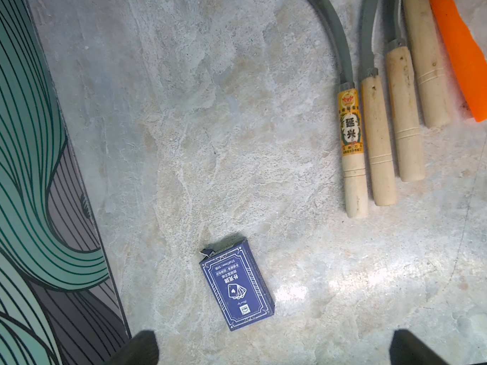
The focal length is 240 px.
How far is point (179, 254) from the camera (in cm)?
31.2
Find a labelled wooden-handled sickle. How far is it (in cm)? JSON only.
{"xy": [429, 68], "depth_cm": 23.7}
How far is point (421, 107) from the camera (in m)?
0.261
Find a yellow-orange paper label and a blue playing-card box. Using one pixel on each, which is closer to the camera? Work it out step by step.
Yellow-orange paper label: at (349, 103), depth ≈ 25.0 cm
Blue playing-card box: at (230, 269), depth ≈ 28.6 cm
Depths: 25.0 < 28.6
Closer to the camera: yellow-orange paper label
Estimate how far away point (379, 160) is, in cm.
25.2
